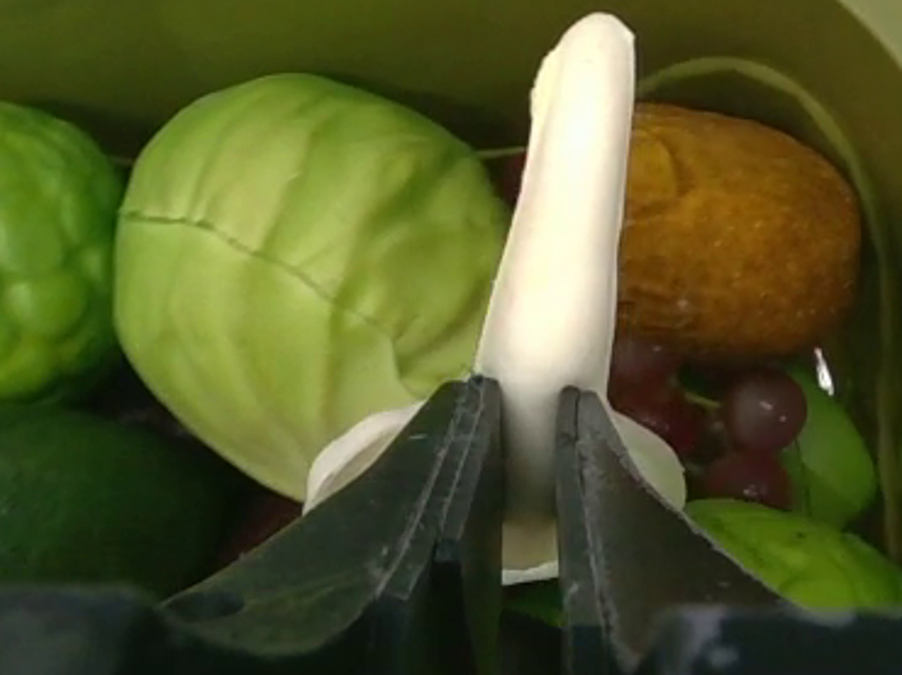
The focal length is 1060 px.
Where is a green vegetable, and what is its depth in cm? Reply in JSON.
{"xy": [315, 213], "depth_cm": 19.5}
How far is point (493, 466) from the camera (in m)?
0.129
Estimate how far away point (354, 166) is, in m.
0.200
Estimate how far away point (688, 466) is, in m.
0.216
